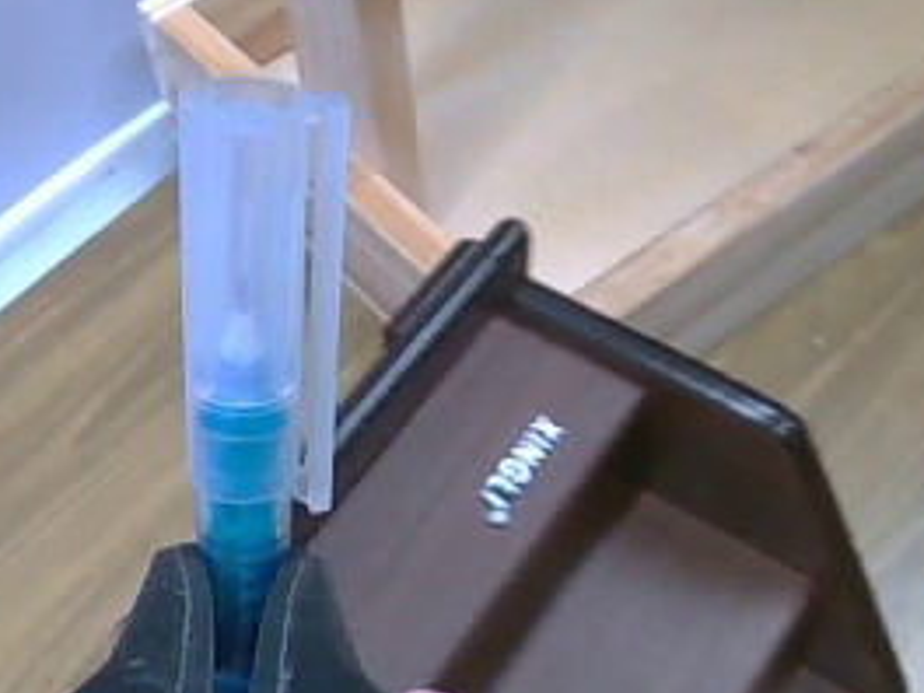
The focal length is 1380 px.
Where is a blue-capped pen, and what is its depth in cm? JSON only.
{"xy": [260, 145], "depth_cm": 11.7}
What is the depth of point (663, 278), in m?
0.418
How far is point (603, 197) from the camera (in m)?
0.504
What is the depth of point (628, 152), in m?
0.515
